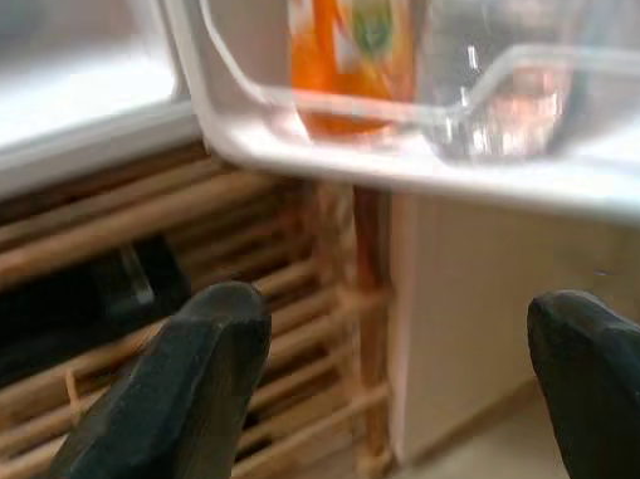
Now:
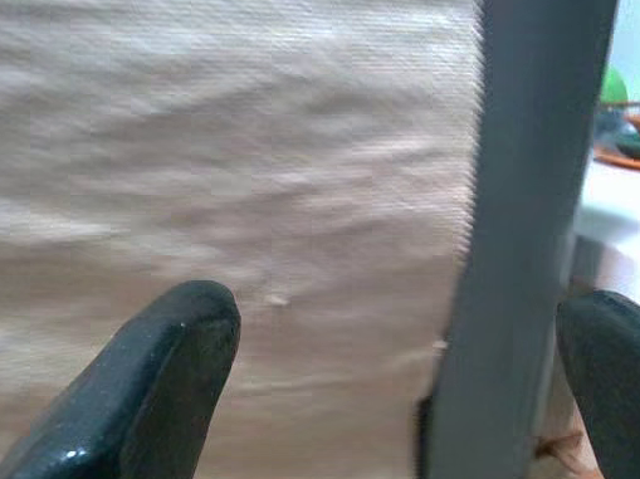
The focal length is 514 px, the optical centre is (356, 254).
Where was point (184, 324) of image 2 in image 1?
on the gripper
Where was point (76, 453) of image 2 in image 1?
on the gripper
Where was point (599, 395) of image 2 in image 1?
on the gripper
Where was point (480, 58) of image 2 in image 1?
out of view
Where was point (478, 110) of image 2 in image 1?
out of view
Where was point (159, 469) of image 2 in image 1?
on the gripper
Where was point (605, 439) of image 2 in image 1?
on the gripper
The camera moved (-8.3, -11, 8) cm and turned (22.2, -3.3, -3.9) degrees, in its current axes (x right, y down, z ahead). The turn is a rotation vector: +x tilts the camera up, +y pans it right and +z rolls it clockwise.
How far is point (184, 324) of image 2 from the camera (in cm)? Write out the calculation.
Same point in image 1: it moves with the camera, so can't triangulate
Estimated depth ~ 7.5 cm
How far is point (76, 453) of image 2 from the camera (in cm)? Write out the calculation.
Same point in image 1: it moves with the camera, so can't triangulate
Estimated depth ~ 5.5 cm
